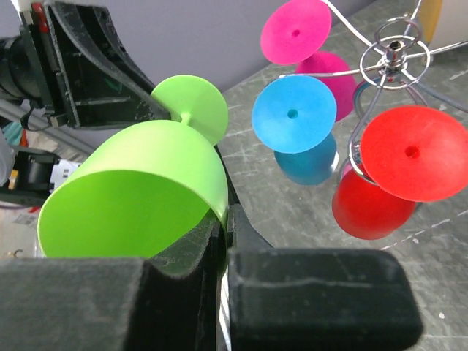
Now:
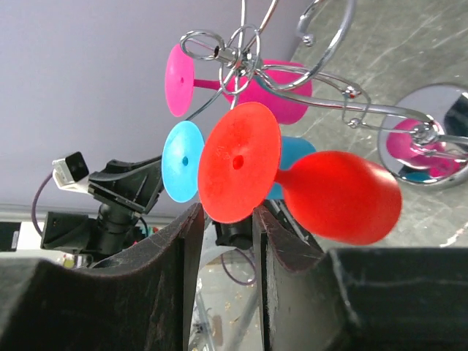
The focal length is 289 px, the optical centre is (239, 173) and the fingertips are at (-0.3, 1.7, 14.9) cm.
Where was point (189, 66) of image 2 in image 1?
[323, 27]
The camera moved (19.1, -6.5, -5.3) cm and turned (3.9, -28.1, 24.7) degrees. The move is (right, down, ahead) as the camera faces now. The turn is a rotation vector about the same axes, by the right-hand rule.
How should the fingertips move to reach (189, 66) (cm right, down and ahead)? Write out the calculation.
Same point in image 1: (323, 27)
Lens distortion: small
With the camera's turn undone = (323, 27) rotated by (-3.9, 28.1, -24.7) degrees = (414, -41)
Shift in x = 414 - 189 = 225 px
Pixels from centre = 414 - 239 = 175 px
Depth = (focal length × move right - pixels from centre × move ahead) / shift = (289 × 19.1 - 175 × (-5.3)) / 225 = (5519.9 - (-927.5)) / 225 = 6447.4 / 225 = 28.7 cm
Right of the camera ≈ -5.1 cm
Down from the camera ≈ -10.7 cm
From the fingertips = (right, down, depth) - fingertips = (-5.1, -10.7, 28.7) - (-0.3, 1.7, 14.9) = (-4.8, -12.4, 13.8) cm
Between the fingers? no
